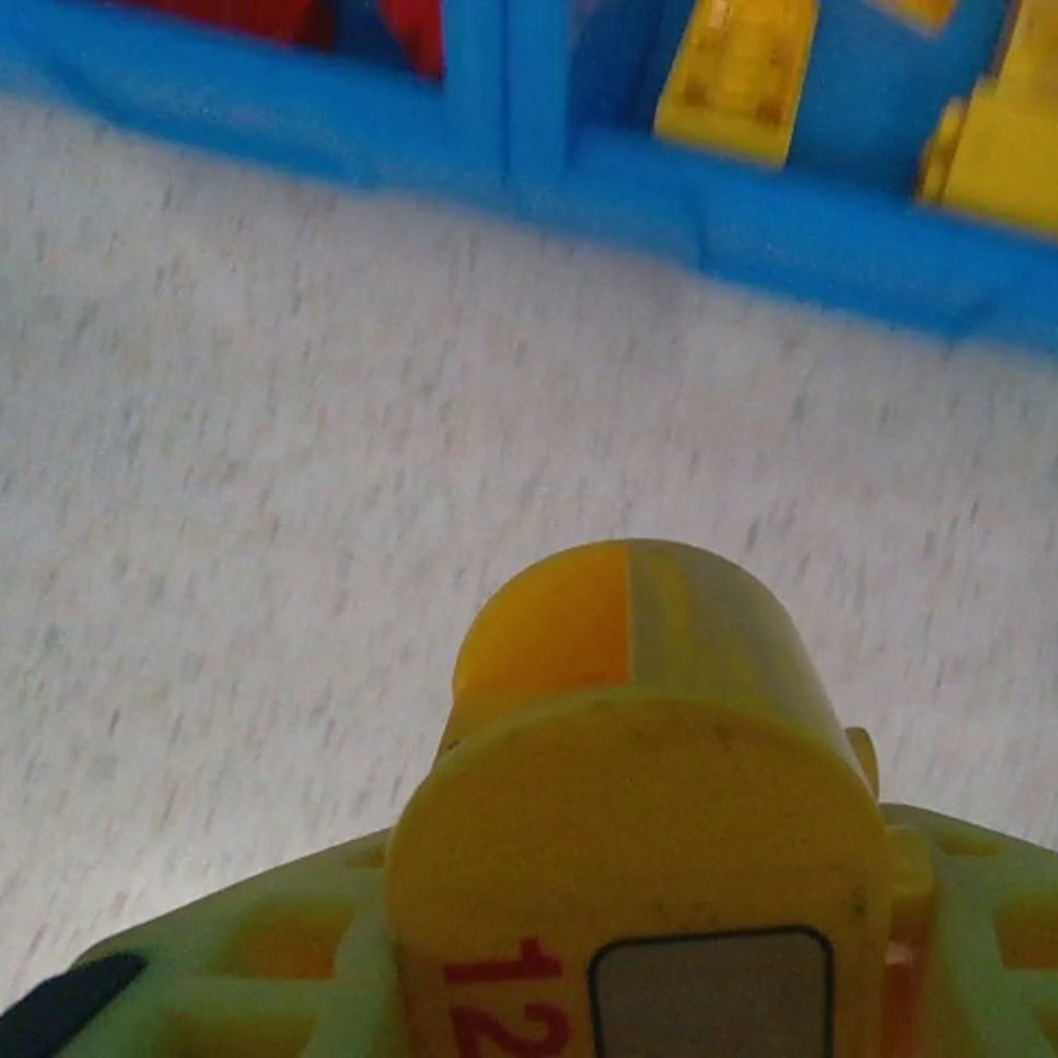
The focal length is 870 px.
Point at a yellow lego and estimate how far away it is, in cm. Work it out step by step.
Position in the image: (730, 98)
Edge pixels: (678, 57), (802, 85)
Size in pixels = √((802 - 678)² + (85 - 57)²) = 127 px
Real size ≈ 3.2 cm
Distance = focal length · real size / size in pixels = 870 · 3.2 / 127 = 21.9 cm
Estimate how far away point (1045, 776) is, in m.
0.23
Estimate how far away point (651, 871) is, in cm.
6.7
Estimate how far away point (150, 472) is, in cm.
23.8
